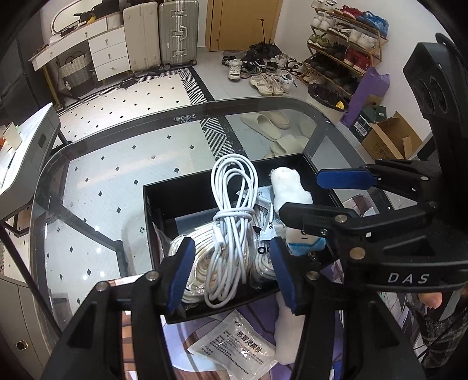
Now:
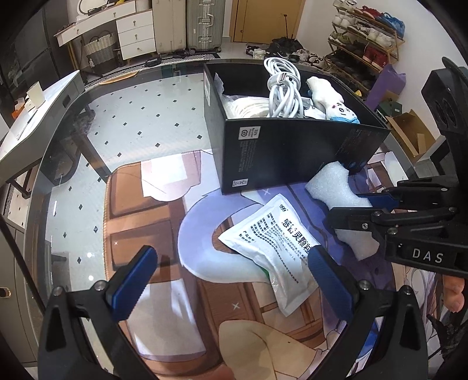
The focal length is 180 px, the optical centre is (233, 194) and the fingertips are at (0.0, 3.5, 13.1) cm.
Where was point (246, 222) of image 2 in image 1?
[207, 339]
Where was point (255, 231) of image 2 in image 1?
[214, 344]
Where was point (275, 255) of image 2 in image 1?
[228, 361]
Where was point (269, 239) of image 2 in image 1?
[224, 350]
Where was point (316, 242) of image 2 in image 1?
[266, 343]
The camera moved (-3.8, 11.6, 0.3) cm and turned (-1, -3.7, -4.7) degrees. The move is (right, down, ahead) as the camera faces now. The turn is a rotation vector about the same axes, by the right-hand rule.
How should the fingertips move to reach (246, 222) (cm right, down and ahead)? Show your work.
Match in image 1: (207, 339)
Lens distortion: too large to triangulate
Depth by eye ~ 13.2 cm
Right of the camera = (x - centre x) * depth / focal length = (246 - 233) * 13.2 / 180 = 1.0 cm
Down from the camera = (y - centre y) * depth / focal length = (222 - 194) * 13.2 / 180 = 2.1 cm
From the fingertips = (right, down, depth) - fingertips = (1.0, 2.1, 13.2) - (0.0, 3.5, 13.1) = (1.0, -1.4, 0.1) cm
If I closed now, would that point be between the fingertips? maybe
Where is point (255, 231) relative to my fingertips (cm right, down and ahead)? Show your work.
Match in image 1: (214, 344)
Lens distortion: too large to triangulate
Depth by eye ~ 13.1 cm
Right of the camera = (x - centre x) * depth / focal length = (255 - 233) * 13.1 / 180 = 1.6 cm
Down from the camera = (y - centre y) * depth / focal length = (231 - 194) * 13.1 / 180 = 2.7 cm
From the fingertips = (right, down, depth) - fingertips = (1.6, 2.7, 13.1) - (0.0, 3.5, 13.1) = (1.6, -0.8, 0.0) cm
If I closed now, would that point be between the fingertips? yes
